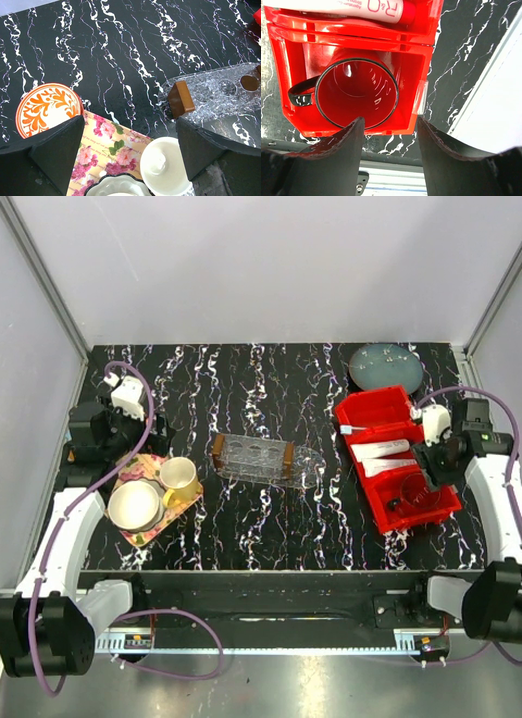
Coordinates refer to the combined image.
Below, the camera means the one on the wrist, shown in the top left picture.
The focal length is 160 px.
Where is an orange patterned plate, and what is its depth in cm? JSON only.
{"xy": [49, 108], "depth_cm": 32.5}
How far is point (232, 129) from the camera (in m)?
0.345
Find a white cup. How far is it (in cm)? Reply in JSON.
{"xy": [167, 165], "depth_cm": 27.5}
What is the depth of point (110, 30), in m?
0.429
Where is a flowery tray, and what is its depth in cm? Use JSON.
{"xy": [102, 142], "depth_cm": 33.2}
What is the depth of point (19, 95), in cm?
37.0
